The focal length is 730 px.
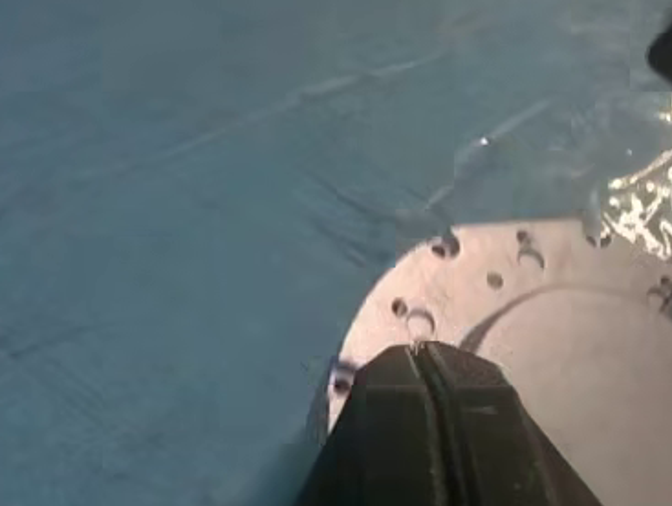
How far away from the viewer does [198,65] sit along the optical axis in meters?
0.29

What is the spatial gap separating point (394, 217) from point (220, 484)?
0.12 m

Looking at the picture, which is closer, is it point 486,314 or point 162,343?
point 486,314

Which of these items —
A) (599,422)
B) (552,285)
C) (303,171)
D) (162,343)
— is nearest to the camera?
(599,422)

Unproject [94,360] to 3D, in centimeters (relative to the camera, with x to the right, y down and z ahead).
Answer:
(-5.6, 2.5, 16.7)

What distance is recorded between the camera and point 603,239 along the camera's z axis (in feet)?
0.46

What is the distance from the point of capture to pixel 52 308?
0.581 feet

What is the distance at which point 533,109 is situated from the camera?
1.057 feet

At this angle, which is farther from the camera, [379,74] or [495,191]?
[379,74]

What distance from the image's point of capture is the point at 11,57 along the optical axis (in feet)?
0.88

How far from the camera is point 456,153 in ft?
0.91

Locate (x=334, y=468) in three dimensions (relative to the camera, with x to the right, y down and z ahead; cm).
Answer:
(0.0, 2.2, 7.1)

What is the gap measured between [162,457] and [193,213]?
0.284 feet

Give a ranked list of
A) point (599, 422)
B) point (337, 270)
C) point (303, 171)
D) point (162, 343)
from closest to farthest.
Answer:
1. point (599, 422)
2. point (162, 343)
3. point (337, 270)
4. point (303, 171)

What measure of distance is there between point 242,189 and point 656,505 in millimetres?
160

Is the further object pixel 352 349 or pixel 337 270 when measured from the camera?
pixel 337 270

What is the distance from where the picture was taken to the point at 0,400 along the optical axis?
0.506 ft

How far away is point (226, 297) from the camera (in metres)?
0.19

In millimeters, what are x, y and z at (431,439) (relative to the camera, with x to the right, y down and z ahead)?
(10, 19, 71)

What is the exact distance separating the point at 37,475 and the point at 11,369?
29 millimetres

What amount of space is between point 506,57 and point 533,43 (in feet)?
0.11

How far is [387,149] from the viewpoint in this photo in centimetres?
26.9

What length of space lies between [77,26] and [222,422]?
203 millimetres
